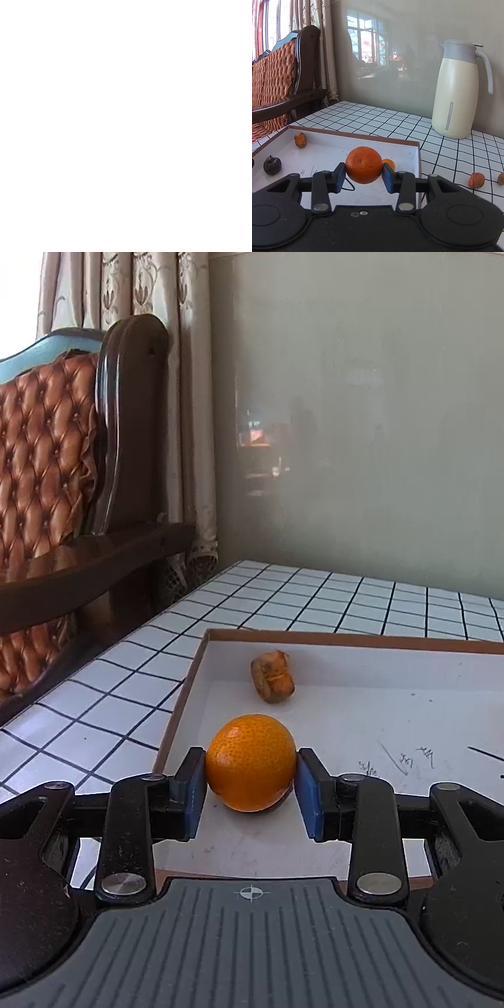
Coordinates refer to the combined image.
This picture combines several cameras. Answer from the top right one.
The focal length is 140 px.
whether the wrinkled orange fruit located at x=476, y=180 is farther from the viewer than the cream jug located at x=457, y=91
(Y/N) N
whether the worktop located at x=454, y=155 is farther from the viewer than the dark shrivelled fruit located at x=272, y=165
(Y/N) Y
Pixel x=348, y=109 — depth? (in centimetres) 57.5 centimetres
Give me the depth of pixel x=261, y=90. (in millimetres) 790 millimetres
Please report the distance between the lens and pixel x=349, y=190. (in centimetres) 22.2 centimetres
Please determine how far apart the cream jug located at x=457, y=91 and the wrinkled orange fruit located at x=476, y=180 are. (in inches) 8.7 inches
